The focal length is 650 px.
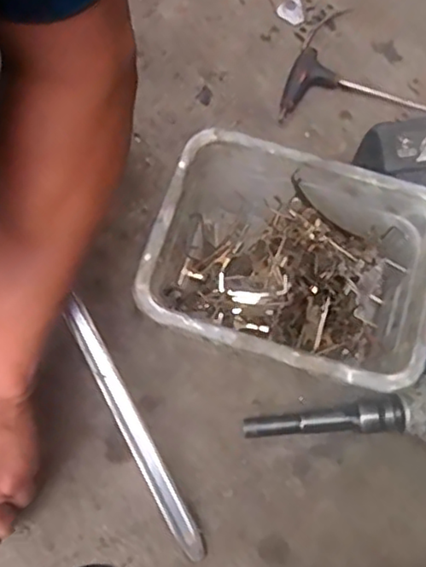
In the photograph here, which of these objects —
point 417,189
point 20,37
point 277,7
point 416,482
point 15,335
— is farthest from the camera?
point 277,7

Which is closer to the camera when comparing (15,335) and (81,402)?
(15,335)

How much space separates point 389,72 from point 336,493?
379mm

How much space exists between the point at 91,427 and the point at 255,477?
13.0 centimetres

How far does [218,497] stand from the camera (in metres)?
0.48

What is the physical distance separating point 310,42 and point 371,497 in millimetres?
414

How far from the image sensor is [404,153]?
489 mm

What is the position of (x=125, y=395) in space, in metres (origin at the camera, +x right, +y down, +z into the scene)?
(-0.065, 0.082, 0.477)

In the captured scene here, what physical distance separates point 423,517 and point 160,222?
28.8cm

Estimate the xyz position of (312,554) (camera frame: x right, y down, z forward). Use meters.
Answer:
(0.070, 0.193, 0.462)

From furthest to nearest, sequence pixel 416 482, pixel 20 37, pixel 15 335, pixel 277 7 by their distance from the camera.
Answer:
pixel 277 7, pixel 416 482, pixel 15 335, pixel 20 37

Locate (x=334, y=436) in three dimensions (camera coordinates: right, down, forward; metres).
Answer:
(0.093, 0.118, 0.501)

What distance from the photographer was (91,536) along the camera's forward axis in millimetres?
471

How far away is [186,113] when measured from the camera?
1.915 ft

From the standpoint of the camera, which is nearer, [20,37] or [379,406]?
[20,37]

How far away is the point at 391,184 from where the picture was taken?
0.45m

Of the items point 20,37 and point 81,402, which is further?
point 81,402

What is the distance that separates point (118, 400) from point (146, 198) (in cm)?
17.7

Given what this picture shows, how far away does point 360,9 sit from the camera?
0.63 metres

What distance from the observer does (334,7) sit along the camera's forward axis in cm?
63.1

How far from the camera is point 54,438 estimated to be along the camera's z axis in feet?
1.63

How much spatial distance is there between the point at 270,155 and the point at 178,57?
0.20 m

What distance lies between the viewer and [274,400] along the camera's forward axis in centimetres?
50.5
